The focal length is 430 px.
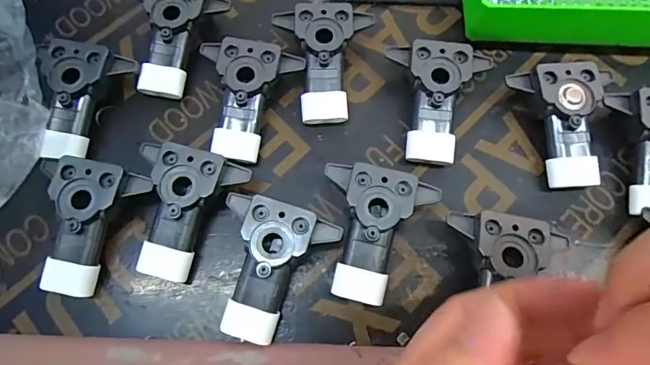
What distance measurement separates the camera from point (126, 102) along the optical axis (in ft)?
0.812

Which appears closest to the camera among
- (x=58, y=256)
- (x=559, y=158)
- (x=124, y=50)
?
(x=58, y=256)

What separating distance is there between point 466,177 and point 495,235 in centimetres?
4.5

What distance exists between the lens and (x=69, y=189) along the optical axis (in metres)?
0.205

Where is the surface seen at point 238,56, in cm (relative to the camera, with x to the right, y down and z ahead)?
(-4.7, -6.8, 22.7)

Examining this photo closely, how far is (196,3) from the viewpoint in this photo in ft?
0.782

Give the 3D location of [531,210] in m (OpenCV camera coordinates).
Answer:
(0.112, 0.015, 0.235)

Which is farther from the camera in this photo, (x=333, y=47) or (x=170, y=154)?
(x=333, y=47)

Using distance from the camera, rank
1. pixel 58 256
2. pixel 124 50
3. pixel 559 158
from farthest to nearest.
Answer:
pixel 124 50, pixel 559 158, pixel 58 256

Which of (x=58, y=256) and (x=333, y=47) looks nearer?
(x=58, y=256)

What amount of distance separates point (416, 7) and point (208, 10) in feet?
0.427

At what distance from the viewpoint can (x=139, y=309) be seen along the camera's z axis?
21.3 cm

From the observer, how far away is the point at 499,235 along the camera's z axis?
0.203m

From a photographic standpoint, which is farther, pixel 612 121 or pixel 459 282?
pixel 612 121

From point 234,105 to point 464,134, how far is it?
13.1 cm

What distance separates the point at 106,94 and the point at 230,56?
7.5 centimetres

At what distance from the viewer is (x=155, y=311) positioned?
0.694 ft

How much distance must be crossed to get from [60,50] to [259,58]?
10.9 centimetres

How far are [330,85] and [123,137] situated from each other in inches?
4.78

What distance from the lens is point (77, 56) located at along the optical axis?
0.224 metres

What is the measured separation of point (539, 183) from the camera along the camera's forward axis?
0.239 meters

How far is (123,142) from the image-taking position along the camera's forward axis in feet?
0.780

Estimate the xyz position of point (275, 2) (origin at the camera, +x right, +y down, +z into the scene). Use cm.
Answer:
(-3.2, -11.7, 27.3)
